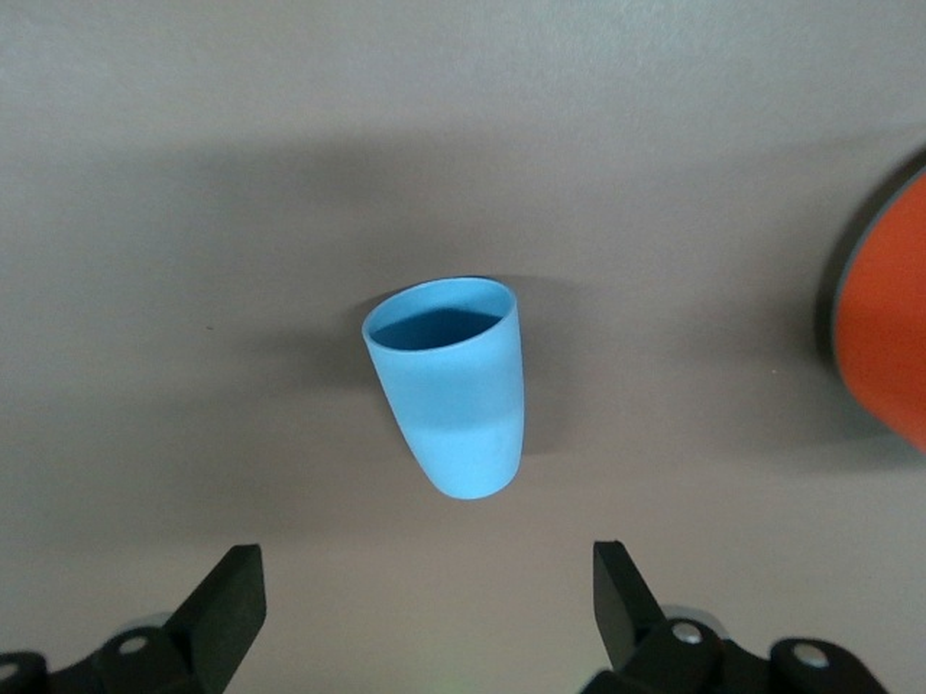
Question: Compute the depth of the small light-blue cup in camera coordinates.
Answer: about 10.2 in

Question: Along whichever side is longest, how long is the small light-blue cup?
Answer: about 4.8 in

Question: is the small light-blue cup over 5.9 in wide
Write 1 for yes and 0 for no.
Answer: 0

